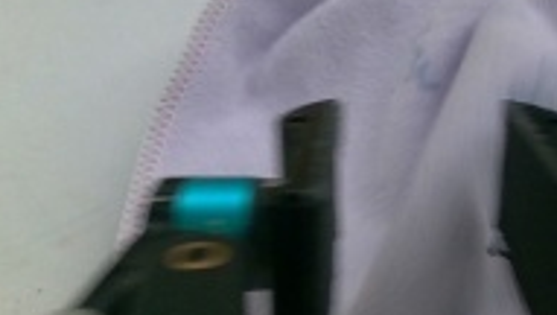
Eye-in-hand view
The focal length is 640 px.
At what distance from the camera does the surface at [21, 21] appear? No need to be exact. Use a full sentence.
The surface at [21, 21] lies at roughly 23 cm from the camera.
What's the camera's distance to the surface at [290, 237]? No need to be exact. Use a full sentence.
The distance between the lens and the surface at [290, 237] is 8 cm.
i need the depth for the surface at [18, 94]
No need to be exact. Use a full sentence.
From the viewpoint of this photo, the surface at [18, 94] is 21 cm away.
